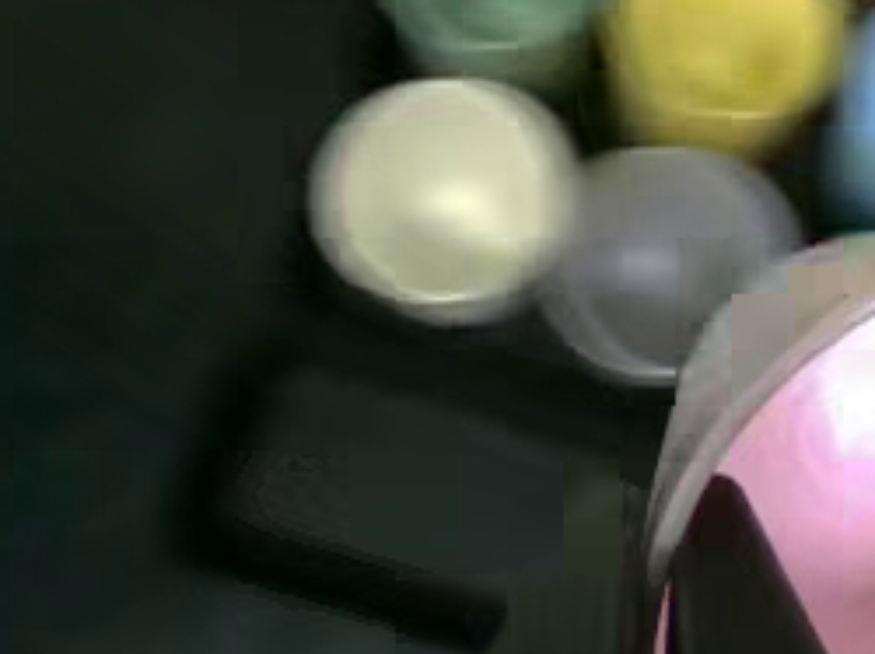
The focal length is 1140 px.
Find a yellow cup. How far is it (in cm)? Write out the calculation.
Pixel: (726, 22)
Endpoints: (606, 21), (841, 56)
Apparent span = √((841 − 606)² + (56 − 21)²) = 238 px
Physical span ≈ 8.7 cm
Distance = focal length × physical span / apparent span = 1140 × 8.7 / 238 = 41.7 cm
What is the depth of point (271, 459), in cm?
42.2
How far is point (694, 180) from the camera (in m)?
0.389
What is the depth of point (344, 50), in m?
0.487
